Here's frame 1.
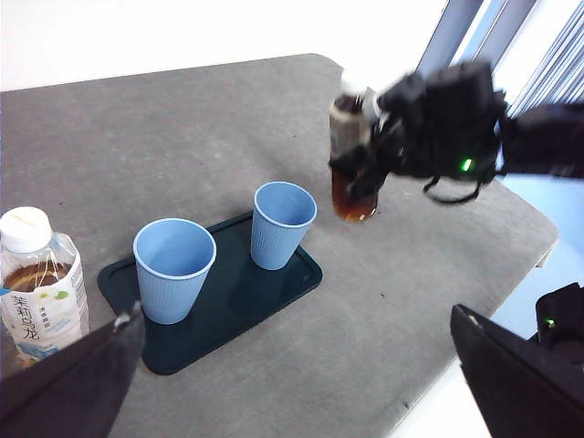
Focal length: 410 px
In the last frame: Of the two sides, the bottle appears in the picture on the left.
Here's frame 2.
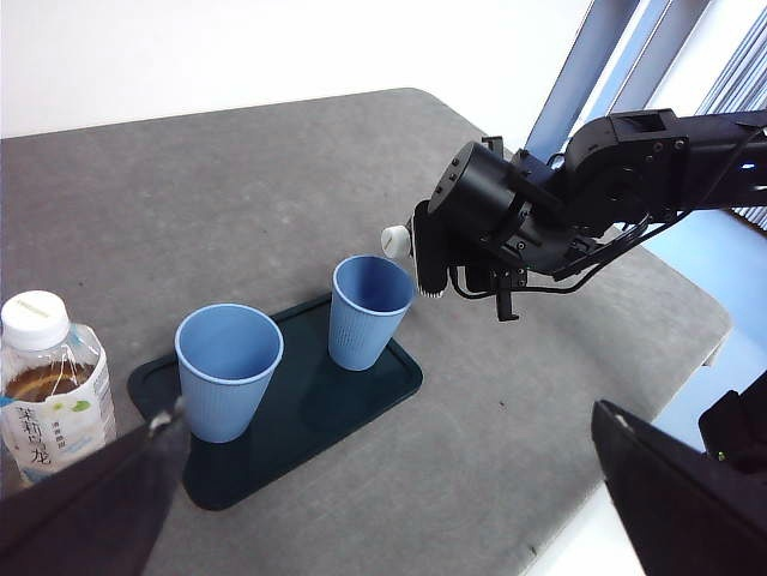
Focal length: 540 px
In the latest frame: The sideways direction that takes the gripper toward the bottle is left.
